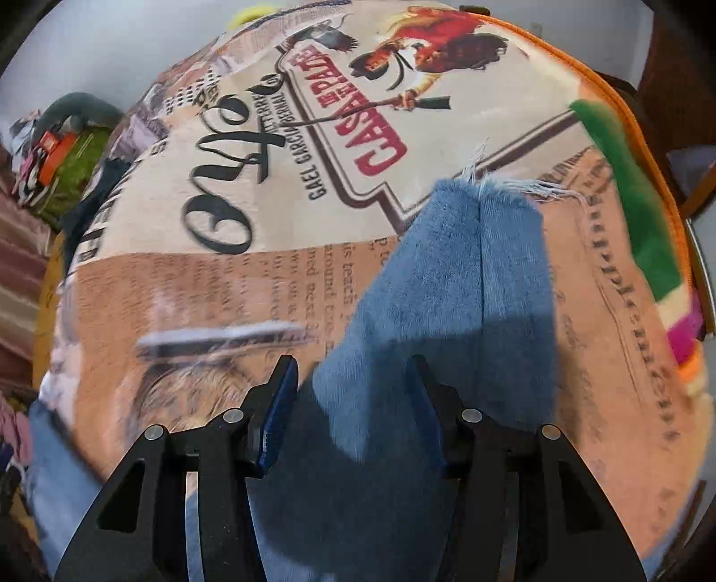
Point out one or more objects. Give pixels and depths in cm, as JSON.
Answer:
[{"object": "frayed-hem leg", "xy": [461, 277], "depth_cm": 11.8}]

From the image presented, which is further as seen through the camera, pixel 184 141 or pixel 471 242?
pixel 184 141

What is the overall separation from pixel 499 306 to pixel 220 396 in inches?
5.92

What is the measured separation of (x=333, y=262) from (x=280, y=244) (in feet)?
0.129

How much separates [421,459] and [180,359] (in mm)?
147

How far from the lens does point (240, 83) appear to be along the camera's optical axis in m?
0.265

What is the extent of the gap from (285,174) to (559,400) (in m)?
0.216

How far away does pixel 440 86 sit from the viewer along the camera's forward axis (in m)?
0.161

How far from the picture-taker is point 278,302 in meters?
0.160

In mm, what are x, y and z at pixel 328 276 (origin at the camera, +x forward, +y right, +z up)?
(160, -12, 12)

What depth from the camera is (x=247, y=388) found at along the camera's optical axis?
0.138 metres

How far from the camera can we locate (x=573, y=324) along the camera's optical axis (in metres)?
0.093

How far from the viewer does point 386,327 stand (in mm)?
122

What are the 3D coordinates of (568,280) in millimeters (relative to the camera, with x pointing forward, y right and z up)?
(102, 105, 8)

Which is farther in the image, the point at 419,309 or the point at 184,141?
the point at 184,141

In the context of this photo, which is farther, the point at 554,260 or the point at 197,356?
the point at 197,356

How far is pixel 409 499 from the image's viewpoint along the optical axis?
9.0 centimetres

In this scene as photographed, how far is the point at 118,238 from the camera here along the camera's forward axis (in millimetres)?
160
